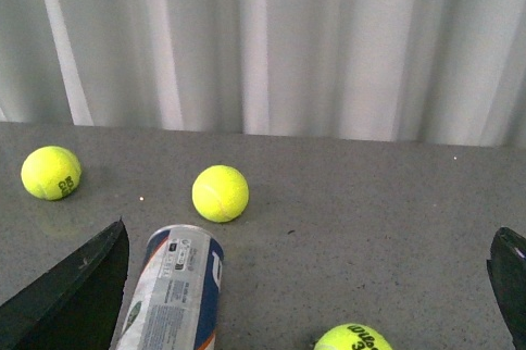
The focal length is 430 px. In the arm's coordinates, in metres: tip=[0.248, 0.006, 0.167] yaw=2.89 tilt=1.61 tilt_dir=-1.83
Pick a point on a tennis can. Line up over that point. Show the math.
Tennis can: pixel (172, 320)
Where the gripper would land: below the image
Error right in the image ~ -0.086 m
Error up in the image ~ 0.151 m
Image right, in the arm's axes = (cos(yaw), sin(yaw)) = (cos(2.89), sin(2.89)) = (-0.969, 0.249)
Image up, in the arm's axes = (-sin(yaw), cos(yaw)) = (-0.249, -0.969)
Move = error right * image right + error up * image up = -0.086 * (-0.969, 0.249) + 0.151 * (-0.249, -0.969) = (0.046, -0.168) m
Goal = tip + move = (0.248, 0.006) + (0.046, -0.168) = (0.294, -0.162) m
Distance to move = sqrt(0.046**2 + (-0.168)**2) = 0.174 m
Lined up already (within 0.02 m)? 0.174 >= 0.02, so no
